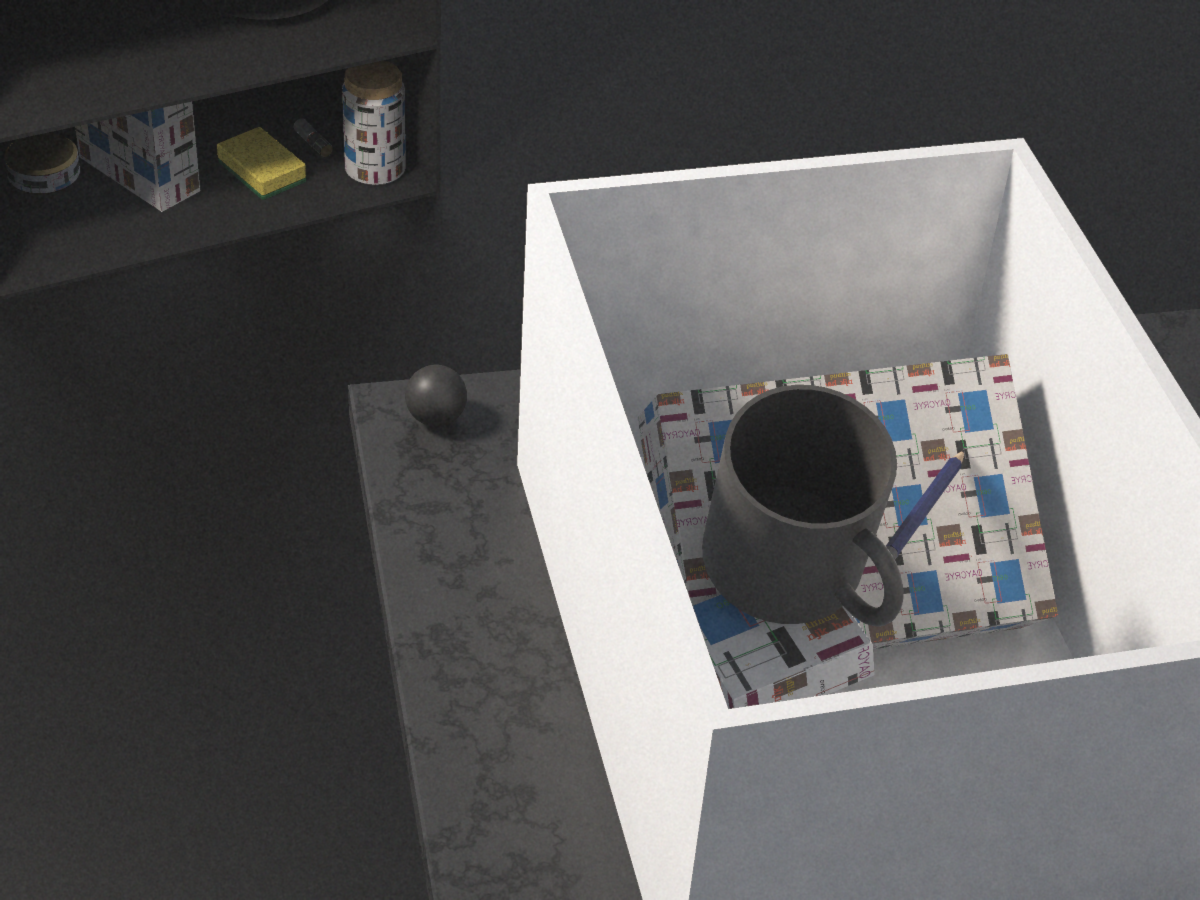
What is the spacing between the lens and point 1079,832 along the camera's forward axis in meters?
1.053

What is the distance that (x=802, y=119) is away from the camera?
274.0 centimetres

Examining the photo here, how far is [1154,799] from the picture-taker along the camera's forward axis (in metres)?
1.048

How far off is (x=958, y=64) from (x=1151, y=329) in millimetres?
1431

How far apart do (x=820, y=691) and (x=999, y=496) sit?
17.6cm

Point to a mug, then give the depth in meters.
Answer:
(808, 481), 1.179 meters

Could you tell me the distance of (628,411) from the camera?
4.379 ft

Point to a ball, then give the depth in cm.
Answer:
[436, 395], 135.2 cm

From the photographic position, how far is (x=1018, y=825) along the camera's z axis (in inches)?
40.80

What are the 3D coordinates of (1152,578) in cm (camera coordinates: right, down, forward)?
(29.6, 6.9, 114.6)

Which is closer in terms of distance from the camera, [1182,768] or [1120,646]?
[1182,768]

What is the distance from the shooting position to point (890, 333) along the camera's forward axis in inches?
52.75

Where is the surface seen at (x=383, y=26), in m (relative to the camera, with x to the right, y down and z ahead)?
(-0.249, -0.488, 2.459)

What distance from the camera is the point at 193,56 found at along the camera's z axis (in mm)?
2393

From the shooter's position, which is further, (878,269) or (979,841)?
(878,269)

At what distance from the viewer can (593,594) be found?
1.159m

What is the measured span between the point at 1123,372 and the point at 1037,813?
0.257 m

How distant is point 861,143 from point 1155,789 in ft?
5.765

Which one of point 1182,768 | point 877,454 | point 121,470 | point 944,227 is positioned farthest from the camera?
point 121,470
